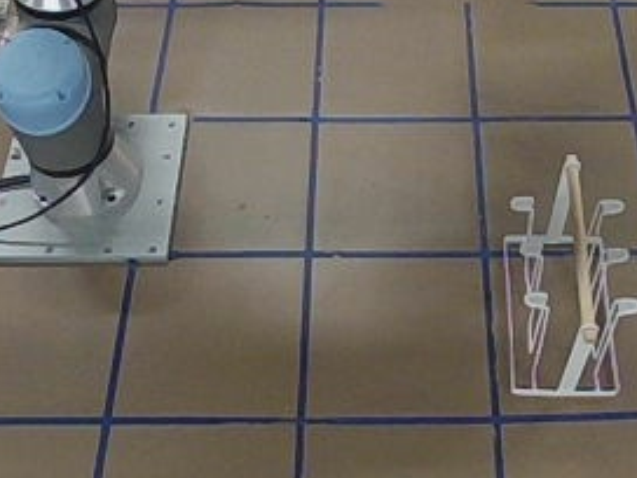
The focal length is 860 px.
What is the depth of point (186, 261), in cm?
118.1
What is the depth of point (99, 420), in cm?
106.4
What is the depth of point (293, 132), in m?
1.289
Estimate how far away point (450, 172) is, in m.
1.249
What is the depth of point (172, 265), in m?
1.178
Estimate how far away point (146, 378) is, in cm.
109.1
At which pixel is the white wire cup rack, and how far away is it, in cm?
(563, 312), 113.2 cm
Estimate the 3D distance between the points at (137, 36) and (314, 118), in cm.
34.2
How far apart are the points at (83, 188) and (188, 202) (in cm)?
14.7
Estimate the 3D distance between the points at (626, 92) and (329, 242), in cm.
52.5
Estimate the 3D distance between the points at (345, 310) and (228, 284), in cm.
16.4
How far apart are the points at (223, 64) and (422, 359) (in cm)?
59.6
